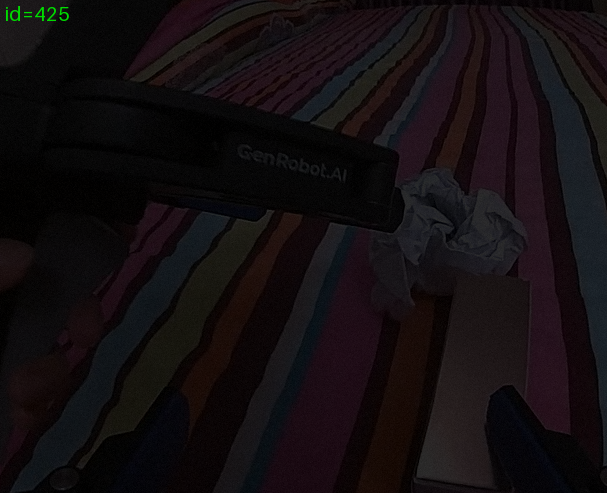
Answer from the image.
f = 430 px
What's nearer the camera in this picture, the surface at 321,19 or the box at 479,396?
box at 479,396
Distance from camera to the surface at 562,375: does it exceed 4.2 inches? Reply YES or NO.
YES
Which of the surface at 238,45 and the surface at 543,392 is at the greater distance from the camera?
surface at 238,45
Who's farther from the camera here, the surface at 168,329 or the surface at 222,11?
surface at 222,11
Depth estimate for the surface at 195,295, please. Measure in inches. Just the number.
9.7
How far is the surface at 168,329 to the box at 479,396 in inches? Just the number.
6.8
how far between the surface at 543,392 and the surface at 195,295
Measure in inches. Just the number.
7.7
